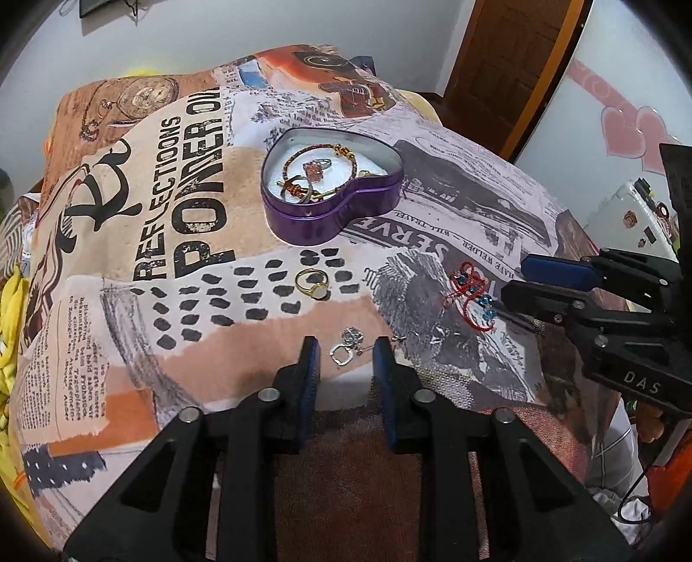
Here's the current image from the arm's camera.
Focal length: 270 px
Q: From where this photo was taken, how far away is the purple heart-shaped tin @ 333,216?
A: 6.2 inches
Q: distance from camera to the silver earring @ 348,344?
A: 5.1 inches
Q: Distance from camera: which is greater, the spot at pixel 198,101 or the printed cloth @ 173,216?
A: the spot at pixel 198,101
Q: Find the real distance, not the image one, between the spot at pixel 198,101 and the silver earring @ 348,344.
A: 12.1 inches
Q: Work out how far the printed cloth @ 173,216 is from the purple heart-shaped tin @ 333,216.
A: 4.3 inches
Q: From this vantage point, how far off is the spot at pixel 517,373?
A: 4.8 inches
Q: I wonder if the spot at pixel 229,267 is further away from the camera than the spot at pixel 137,180.
A: no
